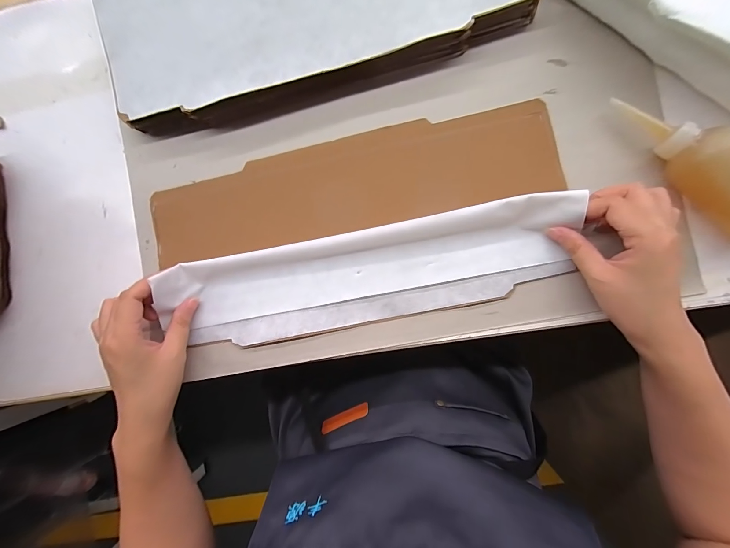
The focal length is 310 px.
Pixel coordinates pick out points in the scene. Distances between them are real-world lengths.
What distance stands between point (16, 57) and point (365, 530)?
0.62 meters

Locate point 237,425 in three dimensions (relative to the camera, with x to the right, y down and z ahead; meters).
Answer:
(-0.442, 0.526, 1.071)

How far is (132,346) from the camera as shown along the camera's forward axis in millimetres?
270

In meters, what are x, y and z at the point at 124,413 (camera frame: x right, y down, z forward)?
(-0.214, 0.125, 0.275)

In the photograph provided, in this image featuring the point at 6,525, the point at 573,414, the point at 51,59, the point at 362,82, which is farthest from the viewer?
the point at 6,525

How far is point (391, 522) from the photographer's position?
22.9 cm

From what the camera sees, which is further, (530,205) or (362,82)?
(362,82)

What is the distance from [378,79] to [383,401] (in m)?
0.35

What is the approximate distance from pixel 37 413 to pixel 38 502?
0.39 metres

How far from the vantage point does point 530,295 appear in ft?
0.98

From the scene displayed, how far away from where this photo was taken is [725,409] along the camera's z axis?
0.826 ft

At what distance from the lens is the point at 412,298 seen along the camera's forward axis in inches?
12.20

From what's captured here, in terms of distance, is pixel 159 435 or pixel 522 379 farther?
pixel 522 379

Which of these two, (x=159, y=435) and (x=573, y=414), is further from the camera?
(x=573, y=414)

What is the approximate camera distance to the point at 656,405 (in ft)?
0.91

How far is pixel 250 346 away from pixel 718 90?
490 mm

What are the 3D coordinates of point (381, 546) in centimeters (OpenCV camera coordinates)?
(1.2, 19.1, 21.6)

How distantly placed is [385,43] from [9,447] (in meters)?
1.12

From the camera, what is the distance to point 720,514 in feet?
0.82

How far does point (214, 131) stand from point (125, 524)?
0.40m

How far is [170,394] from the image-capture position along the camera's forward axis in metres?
0.29

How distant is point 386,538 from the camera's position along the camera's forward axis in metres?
0.22

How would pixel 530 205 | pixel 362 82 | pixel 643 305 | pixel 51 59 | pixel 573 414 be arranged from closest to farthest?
pixel 643 305, pixel 530 205, pixel 362 82, pixel 51 59, pixel 573 414
